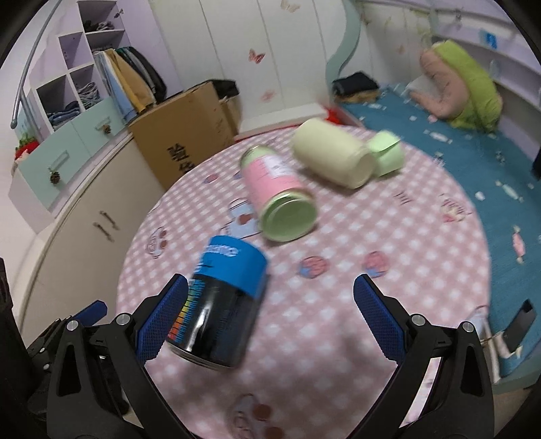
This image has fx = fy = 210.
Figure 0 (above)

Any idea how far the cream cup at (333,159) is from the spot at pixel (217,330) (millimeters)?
Best guess: 228 millimetres.
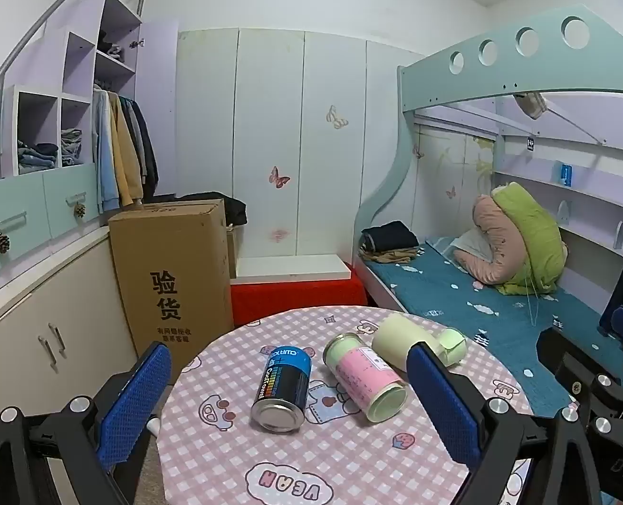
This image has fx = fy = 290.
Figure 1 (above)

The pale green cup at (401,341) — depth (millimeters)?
That's 428 millimetres.
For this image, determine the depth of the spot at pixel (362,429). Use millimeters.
The camera is 334 millimetres from the spot at pixel (362,429).
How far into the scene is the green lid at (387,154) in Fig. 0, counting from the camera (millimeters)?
Around 242 millimetres.
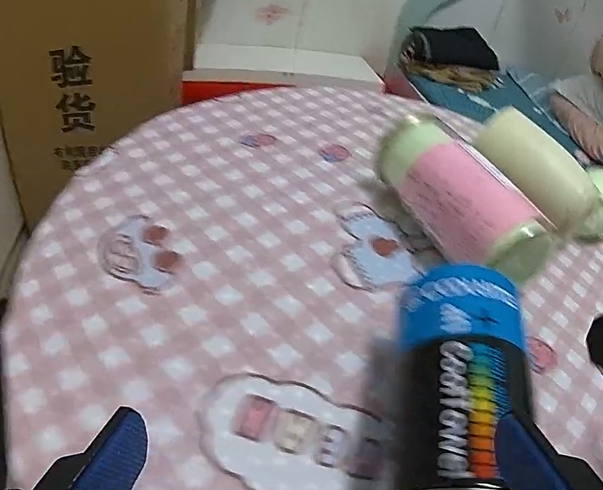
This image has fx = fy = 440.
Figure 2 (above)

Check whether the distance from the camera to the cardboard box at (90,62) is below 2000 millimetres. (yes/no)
Yes
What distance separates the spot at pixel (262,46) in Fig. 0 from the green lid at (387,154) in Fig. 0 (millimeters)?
roughly 1504 millimetres
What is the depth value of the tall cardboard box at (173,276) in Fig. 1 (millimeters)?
The tall cardboard box at (173,276) in Fig. 1 sits about 1057 millimetres away.
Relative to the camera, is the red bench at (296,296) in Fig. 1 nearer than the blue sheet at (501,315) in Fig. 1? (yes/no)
No
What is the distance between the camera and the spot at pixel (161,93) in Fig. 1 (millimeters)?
1354 millimetres or so.
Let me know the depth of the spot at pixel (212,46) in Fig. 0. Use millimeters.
Looks like 1105 millimetres.
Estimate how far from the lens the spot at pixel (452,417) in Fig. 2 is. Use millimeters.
About 138 millimetres from the camera.
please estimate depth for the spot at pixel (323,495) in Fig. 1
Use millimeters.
Its depth is about 237 millimetres.
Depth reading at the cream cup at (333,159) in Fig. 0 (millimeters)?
Maybe 248 millimetres.
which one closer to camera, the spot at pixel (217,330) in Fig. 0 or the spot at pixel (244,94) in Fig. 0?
The spot at pixel (217,330) in Fig. 0 is nearer.
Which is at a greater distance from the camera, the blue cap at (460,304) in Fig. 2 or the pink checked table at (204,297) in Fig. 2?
That's the pink checked table.
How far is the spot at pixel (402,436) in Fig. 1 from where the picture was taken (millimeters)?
It's about 318 millimetres away.
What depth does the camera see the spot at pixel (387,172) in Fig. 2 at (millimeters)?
The depth is 315 millimetres.
